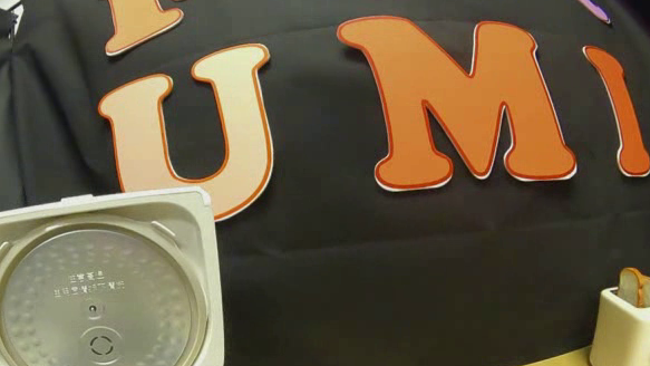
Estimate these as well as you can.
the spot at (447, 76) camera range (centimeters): 50.8
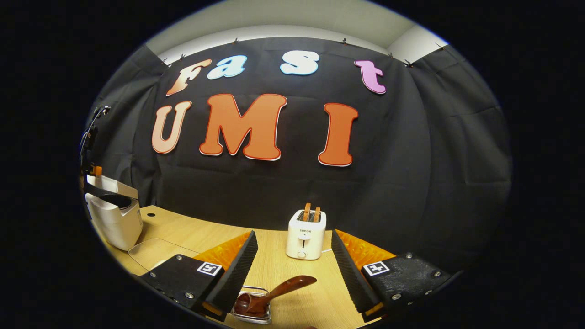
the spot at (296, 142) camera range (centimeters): 63.1
